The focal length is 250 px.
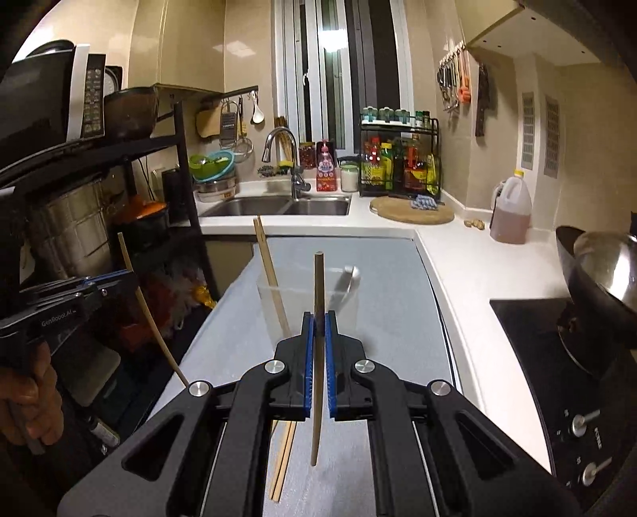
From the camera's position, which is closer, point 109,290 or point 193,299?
point 109,290

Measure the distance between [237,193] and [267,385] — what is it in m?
1.464

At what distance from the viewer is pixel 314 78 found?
1128mm

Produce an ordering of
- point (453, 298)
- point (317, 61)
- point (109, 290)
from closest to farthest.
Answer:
point (109, 290) → point (453, 298) → point (317, 61)

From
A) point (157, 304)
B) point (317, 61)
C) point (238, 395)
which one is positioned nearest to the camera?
point (238, 395)

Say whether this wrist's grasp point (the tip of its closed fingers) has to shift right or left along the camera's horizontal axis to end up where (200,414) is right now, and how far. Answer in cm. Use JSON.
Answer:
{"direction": "left", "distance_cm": 3.5}

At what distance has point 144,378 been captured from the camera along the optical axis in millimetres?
599

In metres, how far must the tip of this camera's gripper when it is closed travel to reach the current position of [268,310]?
0.259

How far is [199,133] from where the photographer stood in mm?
1233

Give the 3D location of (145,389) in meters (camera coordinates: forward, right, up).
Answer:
(0.576, -0.574, -0.430)

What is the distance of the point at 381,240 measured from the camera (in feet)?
2.542

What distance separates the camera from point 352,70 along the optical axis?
1057mm

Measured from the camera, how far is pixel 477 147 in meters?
0.668

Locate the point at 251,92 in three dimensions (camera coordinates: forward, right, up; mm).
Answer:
(1112, -377, 960)

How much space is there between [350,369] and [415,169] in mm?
1152

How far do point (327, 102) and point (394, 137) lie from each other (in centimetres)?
44.3

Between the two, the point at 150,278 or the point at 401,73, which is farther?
the point at 401,73

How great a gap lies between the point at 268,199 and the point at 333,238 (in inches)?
24.58

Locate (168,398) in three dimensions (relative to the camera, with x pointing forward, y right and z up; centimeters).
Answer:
(30.3, -24.9, -23.1)

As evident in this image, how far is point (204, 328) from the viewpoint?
47.0 centimetres

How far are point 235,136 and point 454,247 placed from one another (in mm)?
1279

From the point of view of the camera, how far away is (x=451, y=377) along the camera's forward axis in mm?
323

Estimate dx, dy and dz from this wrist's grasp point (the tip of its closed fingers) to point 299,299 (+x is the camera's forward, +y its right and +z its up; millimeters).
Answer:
(211, -28, -18)

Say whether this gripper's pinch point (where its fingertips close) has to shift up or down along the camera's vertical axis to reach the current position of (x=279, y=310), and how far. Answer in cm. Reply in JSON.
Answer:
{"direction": "down", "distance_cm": 4.0}

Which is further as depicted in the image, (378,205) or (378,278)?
(378,205)

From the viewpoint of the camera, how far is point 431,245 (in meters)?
0.641

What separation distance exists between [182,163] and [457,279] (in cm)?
93.5
